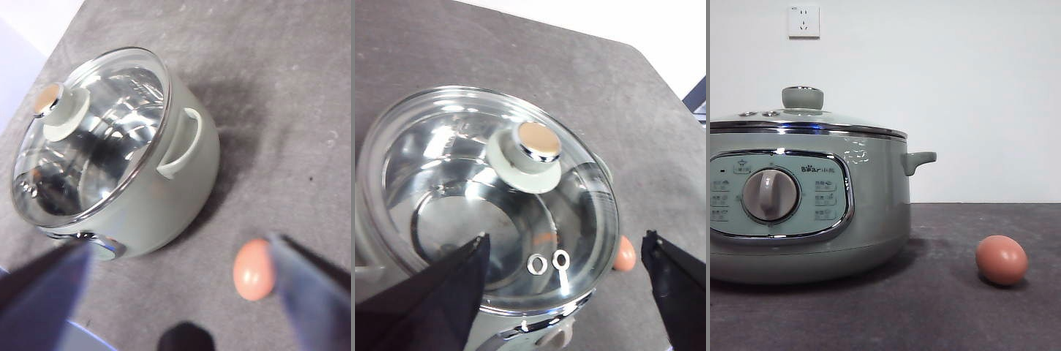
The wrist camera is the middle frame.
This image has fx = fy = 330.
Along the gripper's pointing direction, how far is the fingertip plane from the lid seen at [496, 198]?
The lid seen at [496, 198]: 0.260 meters.
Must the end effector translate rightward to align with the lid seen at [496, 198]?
no
